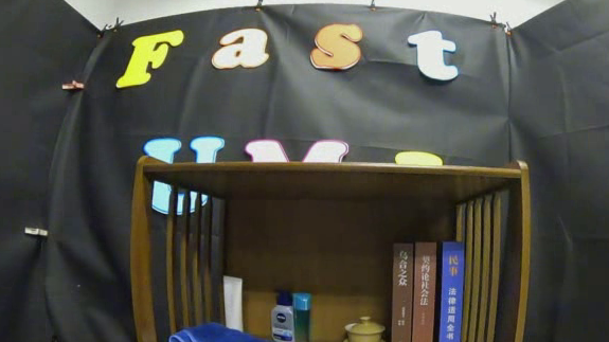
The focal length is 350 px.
Question: Judging from the image, how far is the surface at <468, 24> from the surface at <423, 76>?
1: 429mm 2: 903mm
Answer: 1

Question: Judging from the image, how far is the surface at <518, 219> from the surface at <393, 92>?
1: 1689mm 2: 902mm
Answer: 2

Question: Judging from the image, how far is the surface at <168, 51> from the surface at <334, 156>?
1: 928mm 2: 457mm
Answer: 1

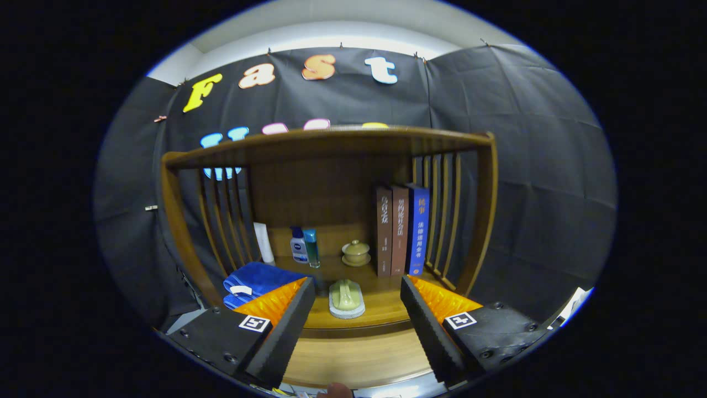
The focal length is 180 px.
Question: Judging from the image, how far is the surface at <354, 151> from the surface at <409, 130>?
1: 204mm 2: 317mm 3: 132mm
Answer: 1

Question: Judging from the image, how far is the surface at <329, 141> from the surface at <413, 258>?
1: 671mm 2: 370mm
Answer: 2

Question: Judging from the image, how far is the surface at <436, 240> from the surface at <391, 206>?
1: 60mm 2: 168mm 3: 281mm 4: 100mm
Answer: 2

